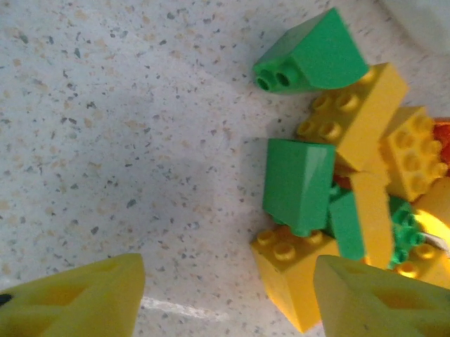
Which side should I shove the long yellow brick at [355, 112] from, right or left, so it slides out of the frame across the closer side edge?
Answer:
Left
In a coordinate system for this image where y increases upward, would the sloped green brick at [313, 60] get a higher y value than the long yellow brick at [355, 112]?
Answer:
Yes
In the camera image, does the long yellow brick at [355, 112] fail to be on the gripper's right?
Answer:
No
